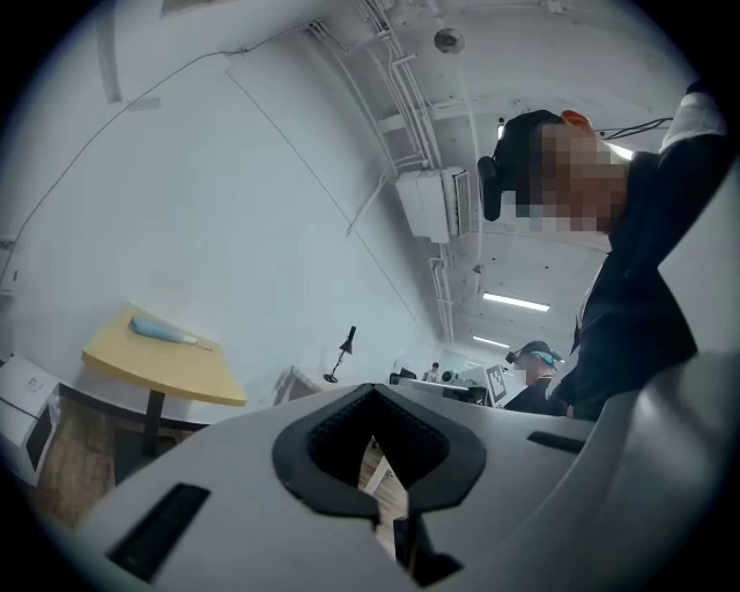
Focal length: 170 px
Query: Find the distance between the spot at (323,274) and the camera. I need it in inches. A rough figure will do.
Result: I'd estimate 58 in.
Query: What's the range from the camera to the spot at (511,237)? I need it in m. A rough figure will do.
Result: Looks like 2.27 m.
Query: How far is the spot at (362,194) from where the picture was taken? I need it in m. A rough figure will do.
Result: Roughly 1.62 m from the viewpoint.
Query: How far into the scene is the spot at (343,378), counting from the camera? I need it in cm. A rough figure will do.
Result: Depth: 197 cm.
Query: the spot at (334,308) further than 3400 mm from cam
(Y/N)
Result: N
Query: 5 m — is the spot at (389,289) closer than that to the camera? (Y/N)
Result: Y
